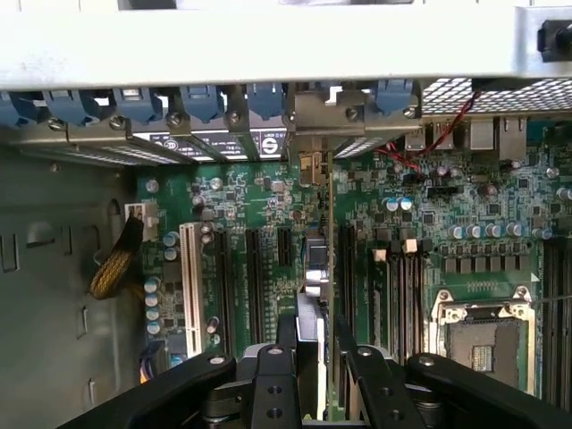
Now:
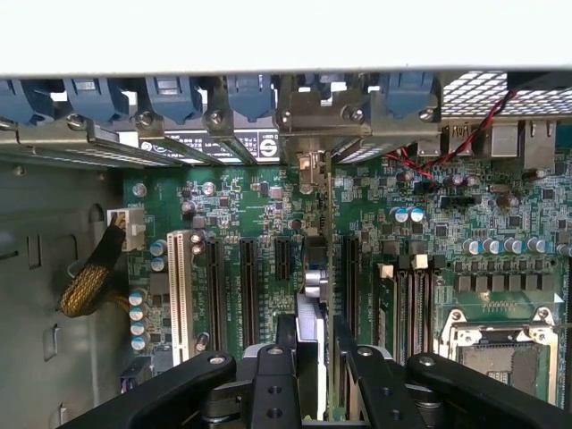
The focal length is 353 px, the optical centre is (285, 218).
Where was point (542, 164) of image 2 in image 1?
[515, 156]
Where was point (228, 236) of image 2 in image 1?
[234, 227]
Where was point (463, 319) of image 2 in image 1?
[450, 298]
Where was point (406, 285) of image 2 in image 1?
[398, 268]
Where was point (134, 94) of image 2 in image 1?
[166, 98]
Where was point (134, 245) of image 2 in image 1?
[149, 236]
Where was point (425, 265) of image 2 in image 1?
[415, 249]
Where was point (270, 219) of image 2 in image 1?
[272, 210]
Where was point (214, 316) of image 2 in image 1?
[223, 301]
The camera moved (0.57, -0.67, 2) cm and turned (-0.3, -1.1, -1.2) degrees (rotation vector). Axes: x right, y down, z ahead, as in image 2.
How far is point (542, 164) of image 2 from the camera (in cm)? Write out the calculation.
In image 1: (515, 156)
Lens distortion: small
Without the rotation = (515, 156) rotated by (0.3, 1.1, 1.2) degrees = (526, 158)
Parallax in x = 526 - 542 = -16 px
Pixels from centre = 526 - 285 = 241 px
Depth = (focal length · move right - pixels from centre · move ahead) / parallax = (353 · 0.57 - 241 · 2) / (-16) = (201.21 - 482) / (-16) = -280.79 / (-16) = 17.5 cm
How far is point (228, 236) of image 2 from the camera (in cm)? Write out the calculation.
In image 1: (234, 227)
Lens distortion: small
Without the rotation = (234, 227) rotated by (0.3, 1.1, 1.2) degrees = (241, 224)
Parallax in x = 241 - 228 = 13 px
Pixels from centre = 241 - 285 = -44 px
Depth = (focal length · move right - pixels from centre · move ahead) / parallax = (353 · 0.57 - (-44) · 2) / 13 = (201.21 - (-88)) / 13 = 289.21 / 13 = 22.2 cm
